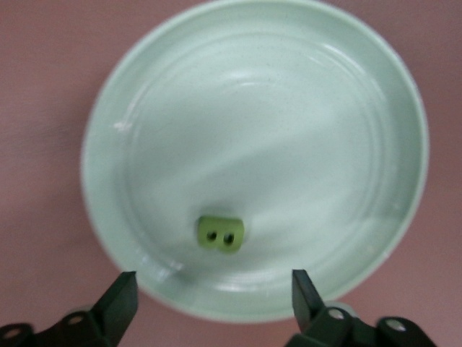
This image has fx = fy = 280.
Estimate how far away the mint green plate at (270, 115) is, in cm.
15.7
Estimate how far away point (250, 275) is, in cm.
20.1
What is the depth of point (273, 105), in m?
0.166
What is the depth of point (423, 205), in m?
0.202
